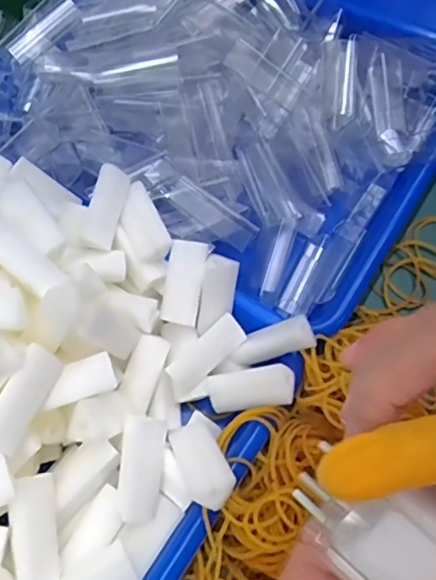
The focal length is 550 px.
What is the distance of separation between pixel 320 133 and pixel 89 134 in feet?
0.49

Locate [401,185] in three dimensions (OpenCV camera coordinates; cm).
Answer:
(12.7, -7.3, 38.3)

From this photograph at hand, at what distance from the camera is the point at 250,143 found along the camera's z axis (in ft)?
1.13

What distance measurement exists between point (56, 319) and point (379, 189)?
0.25 metres

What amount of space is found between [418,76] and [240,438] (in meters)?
0.30

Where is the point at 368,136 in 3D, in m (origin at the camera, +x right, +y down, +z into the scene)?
(0.101, -0.102, 0.366)

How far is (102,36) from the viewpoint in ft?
1.17

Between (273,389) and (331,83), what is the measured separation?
0.20m

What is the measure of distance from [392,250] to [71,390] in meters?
0.23

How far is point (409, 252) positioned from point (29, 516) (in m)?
0.27

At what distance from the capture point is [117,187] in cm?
30.0

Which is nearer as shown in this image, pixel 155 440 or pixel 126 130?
pixel 155 440

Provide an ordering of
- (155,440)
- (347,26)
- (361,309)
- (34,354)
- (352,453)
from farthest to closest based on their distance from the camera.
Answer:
(347,26)
(361,309)
(155,440)
(34,354)
(352,453)

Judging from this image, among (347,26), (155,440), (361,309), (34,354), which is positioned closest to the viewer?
(34,354)

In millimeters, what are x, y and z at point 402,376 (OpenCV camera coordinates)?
(53, 25, 162)

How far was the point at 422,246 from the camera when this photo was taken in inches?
14.72

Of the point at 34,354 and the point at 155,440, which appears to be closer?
the point at 34,354

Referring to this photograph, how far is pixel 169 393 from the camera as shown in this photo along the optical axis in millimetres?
302

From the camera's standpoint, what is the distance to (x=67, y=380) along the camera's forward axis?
258 mm

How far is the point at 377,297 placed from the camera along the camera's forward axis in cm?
35.5

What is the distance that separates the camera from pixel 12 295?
0.24 metres

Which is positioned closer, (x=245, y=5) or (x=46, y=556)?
(x=46, y=556)

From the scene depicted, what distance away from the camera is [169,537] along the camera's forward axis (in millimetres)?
264
